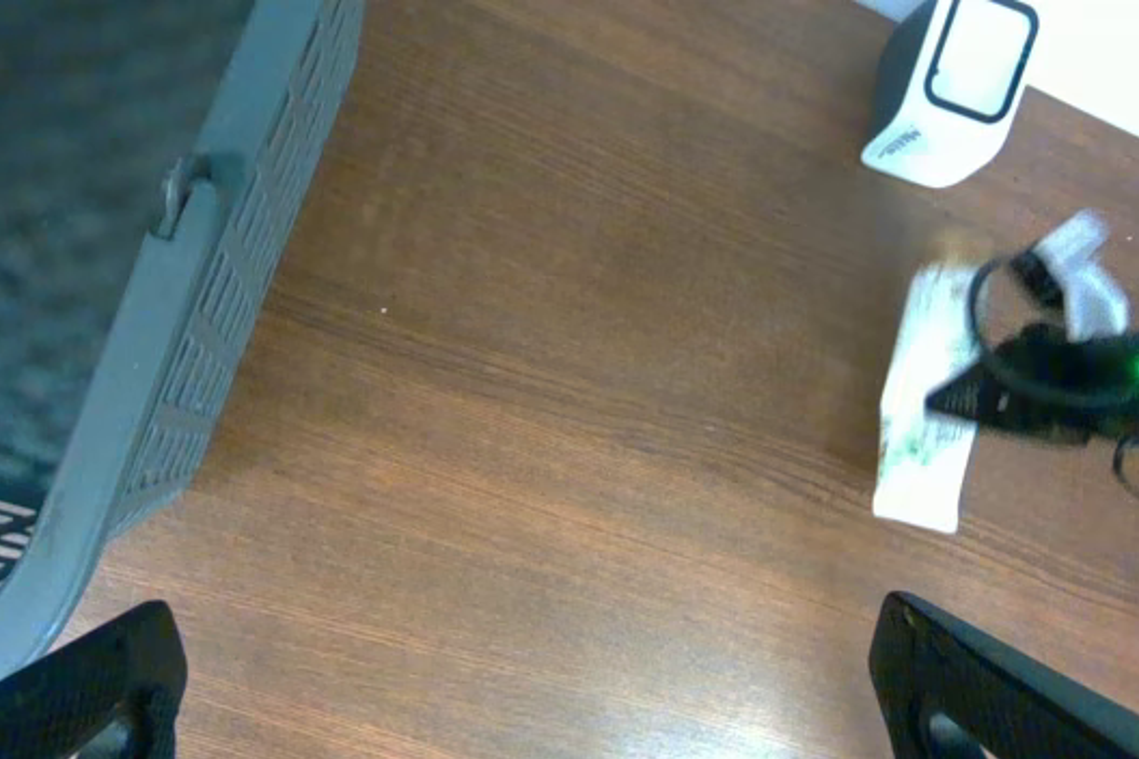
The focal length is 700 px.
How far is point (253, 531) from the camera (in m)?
0.443
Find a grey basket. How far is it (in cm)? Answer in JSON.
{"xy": [48, 330], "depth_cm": 42.6}
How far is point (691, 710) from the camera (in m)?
0.487
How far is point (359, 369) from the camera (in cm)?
46.9
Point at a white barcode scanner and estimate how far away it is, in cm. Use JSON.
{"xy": [954, 61], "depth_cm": 51.2}
